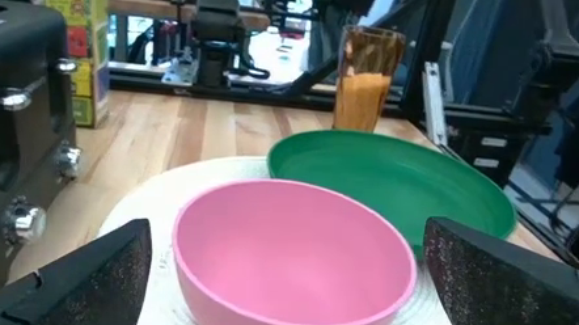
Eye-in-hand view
Input: How far into the scene is the spot at (176, 313), counting from the camera, in inches?
Output: 11.4 inches.
Input: i need the depth for the spot at (545, 49)
Answer in inches.
Output: Maybe 30.3 inches.
Input: Tell me if the spot at (497, 96) is beyond 200 inches from the camera. Reply YES or NO.
Output: NO.
Input: Is the spot at (557, 25) set back farther from the camera than the spot at (110, 178)? Reply YES or NO.
Output: YES.
Input: the spot at (87, 92) or the spot at (448, 307) nearer to camera
Output: Should be the spot at (448, 307).
Input: how far between the spot at (87, 92) and the spot at (110, 178)
Answer in inches.
Output: 5.4 inches
